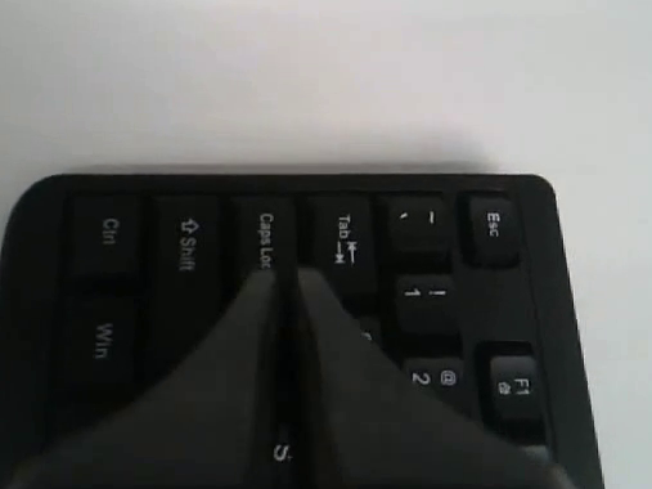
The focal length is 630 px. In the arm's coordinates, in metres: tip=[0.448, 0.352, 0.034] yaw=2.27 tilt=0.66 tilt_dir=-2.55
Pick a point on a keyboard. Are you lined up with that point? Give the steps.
Keyboard: pixel (121, 269)
Going straight down, the gripper lands at: (264, 352)
Error right in the image ≈ -0.035 m
Error up in the image ≈ 0.018 m
Image right, in the arm's axes = (cos(yaw), sin(yaw)) = (cos(2.27), sin(2.27)) = (-0.644, 0.765)
Image up, in the arm's axes = (-sin(yaw), cos(yaw)) = (-0.765, -0.644)
Move = error right × image right + error up × image up = -0.035 × (-0.644, 0.765) + 0.018 × (-0.765, -0.644) = (0.009, -0.038) m
Goal = tip + move = (0.448, 0.352) + (0.009, -0.038) = (0.457, 0.314) m
Distance to move = √(0.009² + (-0.038)²) = 0.039 m
Lined up (within 0.02 m)? 0.039 ≥ 0.02, so no
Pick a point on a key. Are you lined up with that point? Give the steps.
Key: pixel (104, 220)
Going straight down, the gripper lands at: (264, 352)
Error right in the image ≈ -0.040 m
Error up in the image ≈ 0.030 m
Image right, in the arm's axes = (cos(yaw), sin(yaw)) = (cos(2.27), sin(2.27)) = (-0.644, 0.765)
Image up, in the arm's axes = (-sin(yaw), cos(yaw)) = (-0.765, -0.644)
Move = error right × image right + error up × image up = -0.040 × (-0.644, 0.765) + 0.030 × (-0.765, -0.644) = (0.003, -0.050) m
Goal = tip + move = (0.448, 0.352) + (0.003, -0.050) = (0.451, 0.302) m
Distance to move = √(0.003² + (-0.050)²) = 0.050 m
Lined up (within 0.02 m)? 0.050 ≥ 0.02, so no
